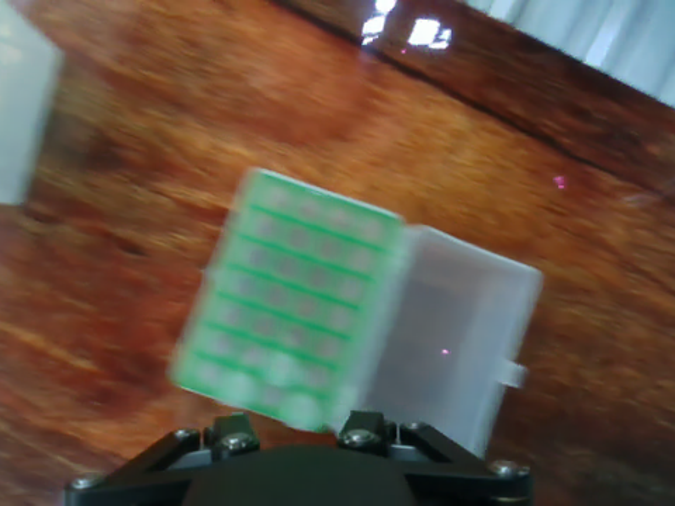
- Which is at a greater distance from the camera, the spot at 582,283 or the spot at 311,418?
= spot at 582,283
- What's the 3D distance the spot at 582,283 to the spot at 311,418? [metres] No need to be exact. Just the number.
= 0.25
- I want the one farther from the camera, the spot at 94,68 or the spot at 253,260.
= spot at 94,68
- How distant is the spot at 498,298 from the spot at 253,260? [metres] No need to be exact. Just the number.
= 0.21
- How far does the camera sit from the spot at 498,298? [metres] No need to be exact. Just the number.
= 0.47
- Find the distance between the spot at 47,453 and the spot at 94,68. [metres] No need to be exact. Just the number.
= 0.29
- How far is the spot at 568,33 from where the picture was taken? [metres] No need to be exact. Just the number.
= 0.48
